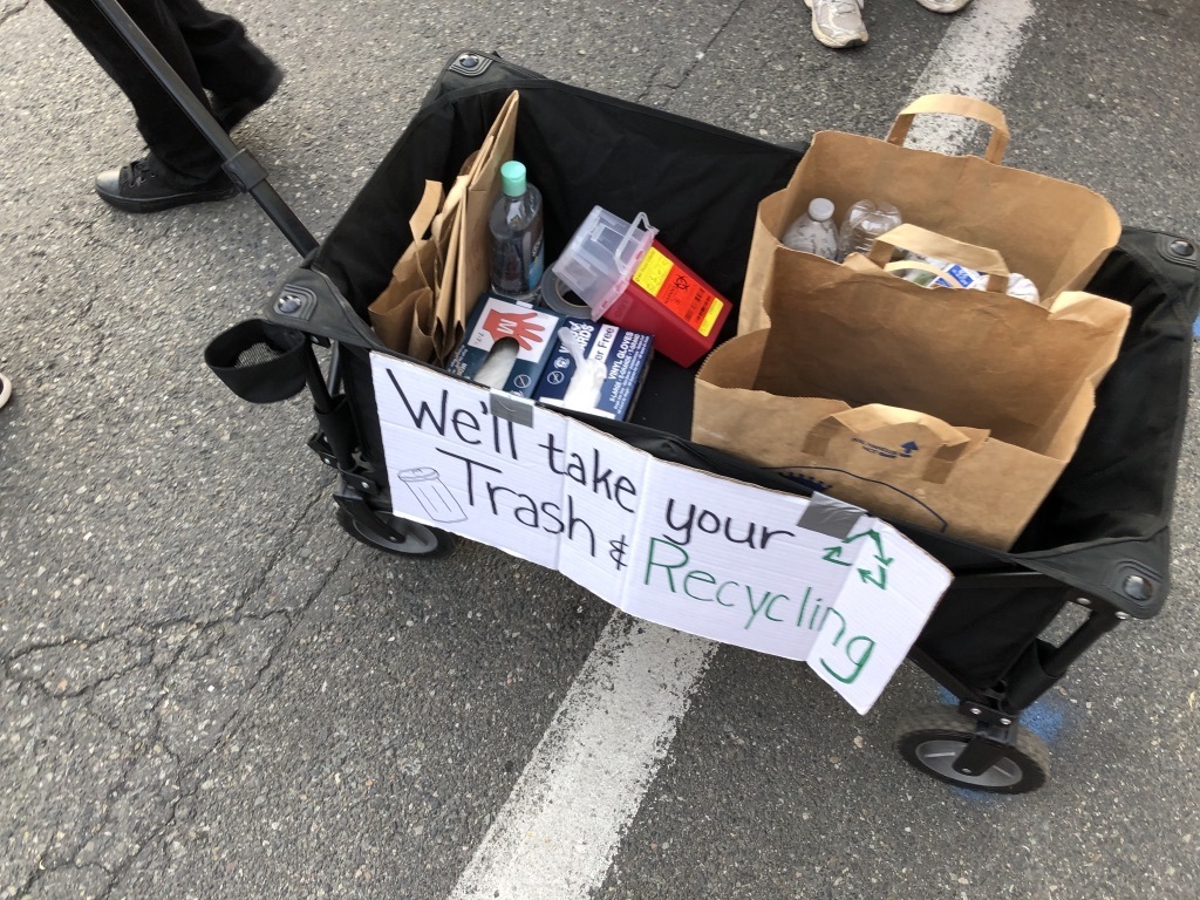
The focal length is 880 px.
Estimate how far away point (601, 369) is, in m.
1.738
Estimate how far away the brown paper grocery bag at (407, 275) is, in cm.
150.3
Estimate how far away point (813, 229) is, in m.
1.608
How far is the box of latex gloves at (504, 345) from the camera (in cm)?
172.6
